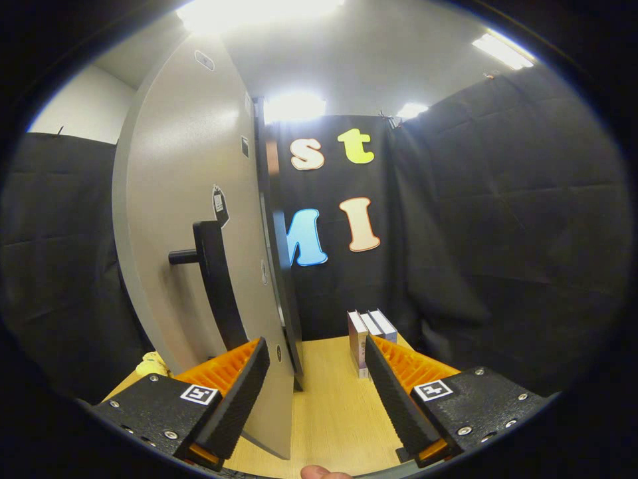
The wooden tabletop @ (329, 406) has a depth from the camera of 424 mm.
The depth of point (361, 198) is 1040 mm.
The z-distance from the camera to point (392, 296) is 1011 mm.
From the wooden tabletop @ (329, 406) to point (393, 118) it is 1552 mm.
